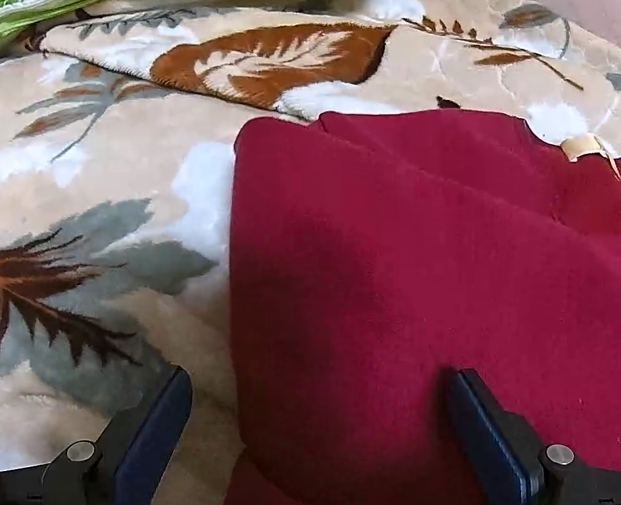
<question>Okay, how far behind the leaf-print blanket at pixel (36, 241) does the point at (100, 100) sit? No need to be exact. Don't use digits.</question>
<answer>seven centimetres</answer>
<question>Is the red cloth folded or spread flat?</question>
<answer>Folded</answer>
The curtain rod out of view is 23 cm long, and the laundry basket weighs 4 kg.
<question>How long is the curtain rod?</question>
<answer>23 cm</answer>
<question>Compare the beige blanket at pixel (67, 191) with the point at (234, 307): which one is closer to the camera?</question>
<answer>the point at (234, 307)</answer>
<question>Find the depth of the tan label at pixel (584, 149). No need to be exact. Don't use digits.</question>
<answer>eighteen centimetres</answer>
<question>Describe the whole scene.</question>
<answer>A folded deep red fabric item rests on a plush beige blanket printed with brown, grey and white leaves. Two dark gripper fingers reach in from the bottom, and a bit of something green shows in the top left corner.</answer>
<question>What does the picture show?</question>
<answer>A dark red piece of cloth lies on a soft beige cover with a leaf pattern, with two gripper fingers at the bottom of the view.</answer>
